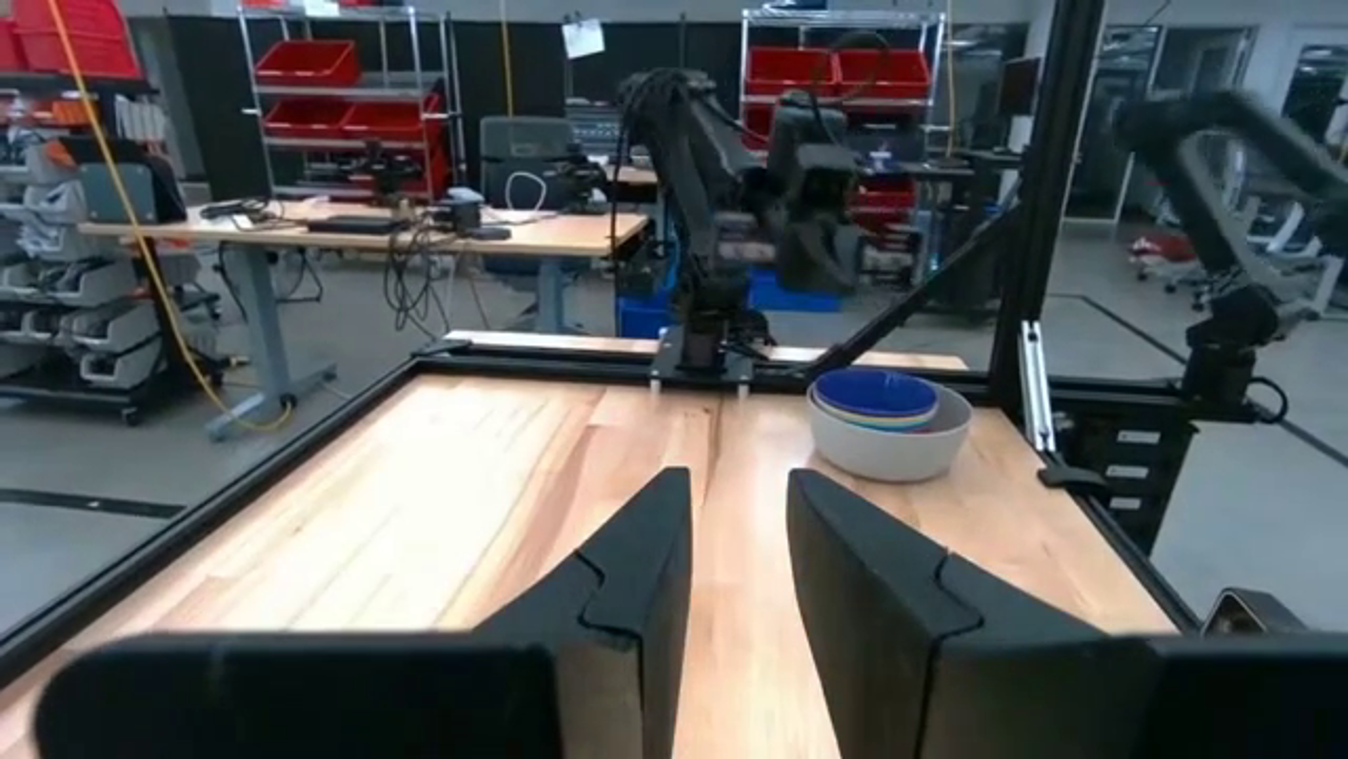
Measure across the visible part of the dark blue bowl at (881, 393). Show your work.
Physical span: about 12.0 cm
Edge pixels: (816, 392), (936, 392)
Span in the image = 936 - 816 = 120 px
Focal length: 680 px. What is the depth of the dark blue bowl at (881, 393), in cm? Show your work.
Distance = focal length * physical span / span in the image = 680 * 12.0 / 120 = 68.0 cm
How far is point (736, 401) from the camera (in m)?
0.849
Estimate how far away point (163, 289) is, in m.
2.816
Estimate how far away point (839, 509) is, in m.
0.088
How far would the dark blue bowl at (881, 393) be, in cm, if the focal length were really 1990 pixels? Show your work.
Distance = focal length * physical span / span in the image = 1990 * 12.0 / 120 = 199.0 cm
